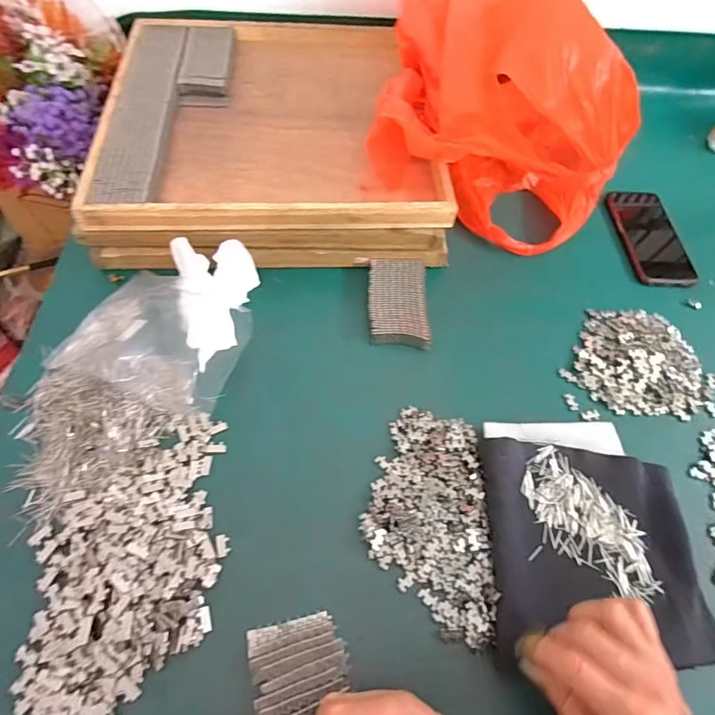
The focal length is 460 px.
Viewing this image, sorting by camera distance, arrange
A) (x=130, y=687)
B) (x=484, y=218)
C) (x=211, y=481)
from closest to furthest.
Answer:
1. (x=130, y=687)
2. (x=211, y=481)
3. (x=484, y=218)

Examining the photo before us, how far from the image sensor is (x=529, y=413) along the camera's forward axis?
0.47m

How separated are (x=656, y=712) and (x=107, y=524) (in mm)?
400

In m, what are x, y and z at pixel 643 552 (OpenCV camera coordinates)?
(0.247, 0.168, 0.396)

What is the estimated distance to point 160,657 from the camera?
1.111 ft

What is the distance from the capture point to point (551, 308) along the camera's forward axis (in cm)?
54.8

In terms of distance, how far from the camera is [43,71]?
0.58m

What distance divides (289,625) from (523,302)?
0.42 m

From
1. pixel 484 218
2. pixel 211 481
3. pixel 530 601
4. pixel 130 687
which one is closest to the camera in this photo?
pixel 130 687

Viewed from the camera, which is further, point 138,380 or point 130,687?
point 138,380

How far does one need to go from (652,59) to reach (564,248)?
440 millimetres

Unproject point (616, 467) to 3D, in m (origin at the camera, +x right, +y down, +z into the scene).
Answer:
(0.244, 0.103, 0.433)

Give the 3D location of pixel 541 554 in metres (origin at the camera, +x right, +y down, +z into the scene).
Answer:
(0.156, 0.167, 0.389)

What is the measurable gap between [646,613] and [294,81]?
2.254ft

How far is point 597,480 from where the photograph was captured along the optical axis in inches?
16.72

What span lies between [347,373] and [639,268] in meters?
0.40

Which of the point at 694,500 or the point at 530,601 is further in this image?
the point at 694,500

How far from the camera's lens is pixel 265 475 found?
0.42 metres

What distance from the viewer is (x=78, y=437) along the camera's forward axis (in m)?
0.41

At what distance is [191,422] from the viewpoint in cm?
43.4

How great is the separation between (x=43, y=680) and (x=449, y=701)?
29.2 cm

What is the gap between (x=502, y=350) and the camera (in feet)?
1.68

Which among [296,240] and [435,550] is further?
[296,240]
